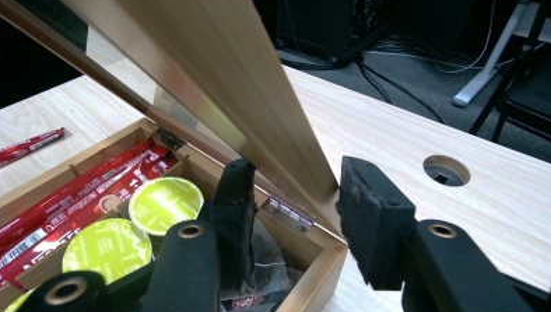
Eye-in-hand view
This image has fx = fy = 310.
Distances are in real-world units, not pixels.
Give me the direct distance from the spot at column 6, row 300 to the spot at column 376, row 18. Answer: The Euclidean distance from the spot at column 6, row 300 to the spot at column 376, row 18 measures 2.1 metres.
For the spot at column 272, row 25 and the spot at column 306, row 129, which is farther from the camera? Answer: In terms of distance to the camera, between the spot at column 272, row 25 and the spot at column 306, row 129 the larger belongs to the spot at column 272, row 25.
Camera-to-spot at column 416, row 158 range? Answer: The image puts the spot at column 416, row 158 at a depth of 0.4 metres.
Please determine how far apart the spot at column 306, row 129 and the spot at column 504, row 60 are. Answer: Measured point to point, the spot at column 306, row 129 and the spot at column 504, row 60 are 2.1 metres apart.
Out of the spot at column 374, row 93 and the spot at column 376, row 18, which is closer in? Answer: From the camera's viewpoint, the closer of the spot at column 374, row 93 and the spot at column 376, row 18 is the spot at column 374, row 93.
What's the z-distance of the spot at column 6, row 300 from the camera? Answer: Looking through the camera, the spot at column 6, row 300 is about 0.2 metres away.
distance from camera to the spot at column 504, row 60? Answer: Looking through the camera, the spot at column 504, row 60 is about 1.7 metres away.
